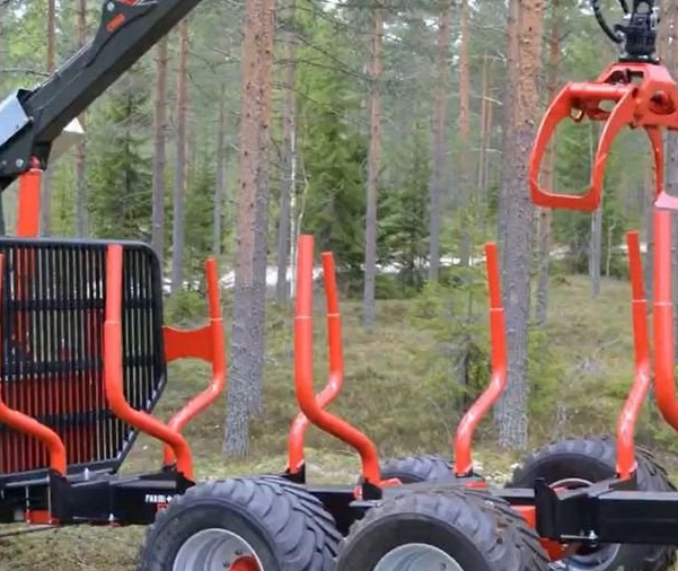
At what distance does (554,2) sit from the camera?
96.5 feet

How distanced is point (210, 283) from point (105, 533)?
2.67 metres

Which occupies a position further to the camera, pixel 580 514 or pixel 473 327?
pixel 473 327

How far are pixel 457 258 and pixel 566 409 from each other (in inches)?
344

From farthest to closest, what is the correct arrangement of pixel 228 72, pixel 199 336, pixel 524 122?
pixel 228 72 → pixel 524 122 → pixel 199 336

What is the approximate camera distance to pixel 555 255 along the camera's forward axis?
49.7 meters

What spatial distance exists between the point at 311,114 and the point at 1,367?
2718 centimetres

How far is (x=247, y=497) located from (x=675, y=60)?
22.6 metres

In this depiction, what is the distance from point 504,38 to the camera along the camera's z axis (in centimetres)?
3788

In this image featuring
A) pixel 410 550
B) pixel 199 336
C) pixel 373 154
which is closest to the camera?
pixel 410 550

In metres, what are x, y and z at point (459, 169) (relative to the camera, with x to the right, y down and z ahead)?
(4.01, -3.84, 43.24)

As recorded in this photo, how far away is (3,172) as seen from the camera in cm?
836

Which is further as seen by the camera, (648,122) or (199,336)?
(199,336)

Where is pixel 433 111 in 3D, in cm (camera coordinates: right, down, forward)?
(305, -562, 4192)

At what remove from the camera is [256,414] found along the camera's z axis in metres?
19.1

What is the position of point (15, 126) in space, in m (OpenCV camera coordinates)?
(-2.06, -1.01, 8.32)

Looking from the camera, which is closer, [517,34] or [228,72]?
[517,34]

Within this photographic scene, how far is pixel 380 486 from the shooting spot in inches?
273

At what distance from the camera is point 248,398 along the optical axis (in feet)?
57.6

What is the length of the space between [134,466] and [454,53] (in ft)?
93.9

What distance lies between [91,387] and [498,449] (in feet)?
28.4

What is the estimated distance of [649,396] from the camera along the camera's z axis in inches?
696

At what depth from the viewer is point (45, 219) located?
29.9 metres
